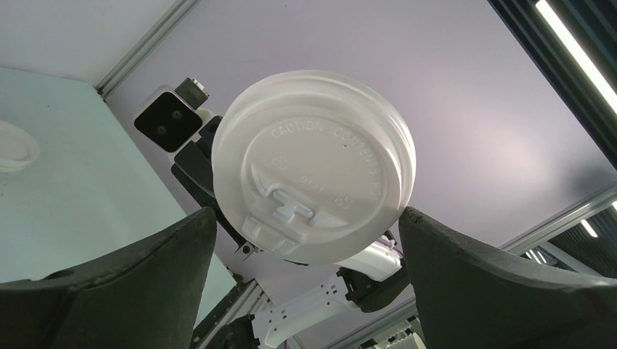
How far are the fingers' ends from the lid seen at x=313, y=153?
4.1 cm

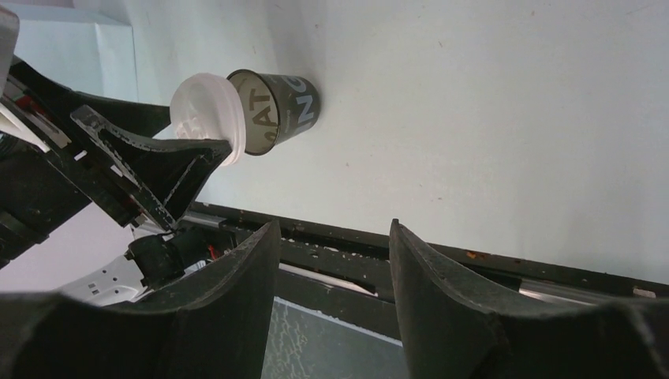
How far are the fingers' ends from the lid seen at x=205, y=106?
20.0 cm

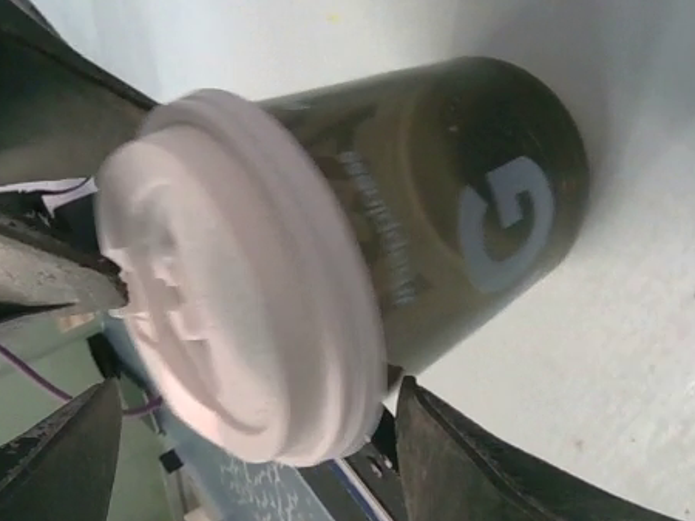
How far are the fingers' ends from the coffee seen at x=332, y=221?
4.6 cm

